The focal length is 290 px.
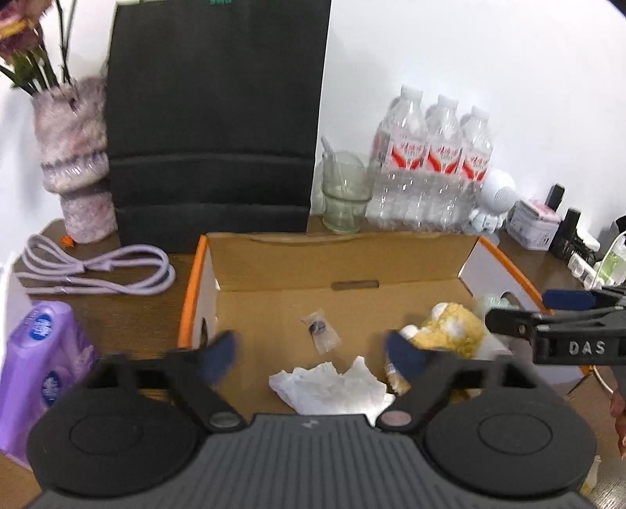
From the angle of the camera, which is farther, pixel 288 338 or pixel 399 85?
pixel 399 85

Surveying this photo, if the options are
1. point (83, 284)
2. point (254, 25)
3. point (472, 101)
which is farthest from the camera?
point (472, 101)

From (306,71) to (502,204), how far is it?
0.383m

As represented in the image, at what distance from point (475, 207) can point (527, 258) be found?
148 millimetres

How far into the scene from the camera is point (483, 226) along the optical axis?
462 mm

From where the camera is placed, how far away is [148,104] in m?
0.249

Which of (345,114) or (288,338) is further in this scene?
(345,114)

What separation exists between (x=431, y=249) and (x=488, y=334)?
131 millimetres

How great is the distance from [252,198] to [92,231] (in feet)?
0.827

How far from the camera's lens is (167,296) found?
0.945 feet

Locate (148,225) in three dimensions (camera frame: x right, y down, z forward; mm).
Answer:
(-203, -46, 324)

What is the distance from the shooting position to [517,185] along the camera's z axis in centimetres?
47.7

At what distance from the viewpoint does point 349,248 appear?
299mm

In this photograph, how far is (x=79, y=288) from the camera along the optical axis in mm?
265

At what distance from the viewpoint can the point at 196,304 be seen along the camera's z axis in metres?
0.203

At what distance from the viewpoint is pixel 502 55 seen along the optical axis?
1.042 feet

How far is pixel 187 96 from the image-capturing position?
256mm

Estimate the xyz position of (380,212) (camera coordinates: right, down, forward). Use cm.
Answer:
(10.6, -7.7, 44.2)

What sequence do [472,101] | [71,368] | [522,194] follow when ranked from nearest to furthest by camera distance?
1. [71,368]
2. [472,101]
3. [522,194]

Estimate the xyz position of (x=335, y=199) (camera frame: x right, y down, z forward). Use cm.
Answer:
(3.4, -9.2, 41.8)

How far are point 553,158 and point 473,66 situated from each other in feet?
0.953

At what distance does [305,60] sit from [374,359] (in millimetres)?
302

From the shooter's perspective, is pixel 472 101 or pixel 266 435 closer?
pixel 266 435
